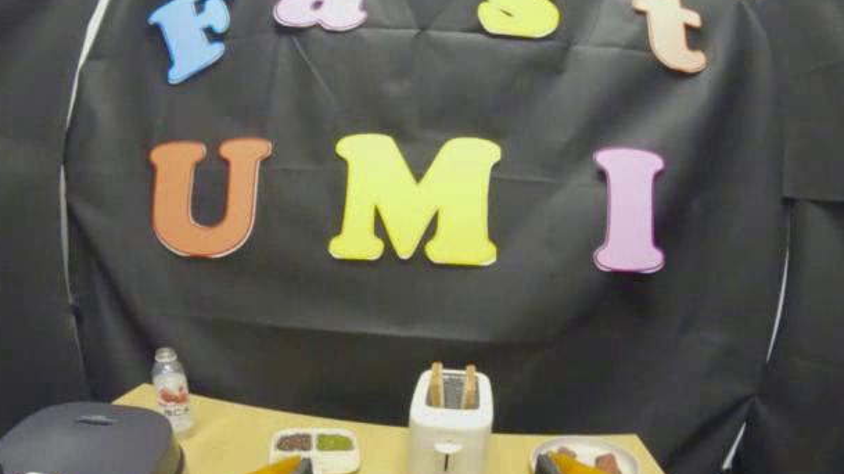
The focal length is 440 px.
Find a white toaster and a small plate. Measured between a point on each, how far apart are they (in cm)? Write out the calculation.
White toaster: at (445, 430), depth ≈ 60.5 cm
Small plate: at (581, 444), depth ≈ 76.5 cm
Gap across the image ≈ 29.2 cm
Depth gap = 76.5 - 60.5 = 16.0 cm
Total distance = √(gap across the image² + depth gap²) = √(29.2² + 16.0²) = 33.3 cm
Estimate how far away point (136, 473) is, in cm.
34.7
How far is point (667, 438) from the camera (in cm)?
95.9
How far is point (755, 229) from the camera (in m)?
0.87
